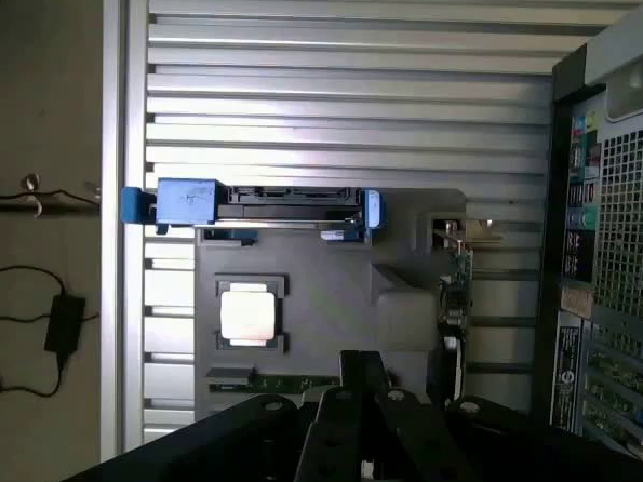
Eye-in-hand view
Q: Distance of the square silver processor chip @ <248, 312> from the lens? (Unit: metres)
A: 0.332
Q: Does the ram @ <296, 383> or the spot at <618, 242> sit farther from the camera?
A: ram @ <296, 383>
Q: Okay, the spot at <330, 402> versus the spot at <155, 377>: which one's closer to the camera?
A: spot at <330, 402>
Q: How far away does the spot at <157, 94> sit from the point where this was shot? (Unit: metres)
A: 0.352
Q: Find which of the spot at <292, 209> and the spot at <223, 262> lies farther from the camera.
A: spot at <223, 262>
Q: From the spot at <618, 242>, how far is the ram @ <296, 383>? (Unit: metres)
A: 0.250
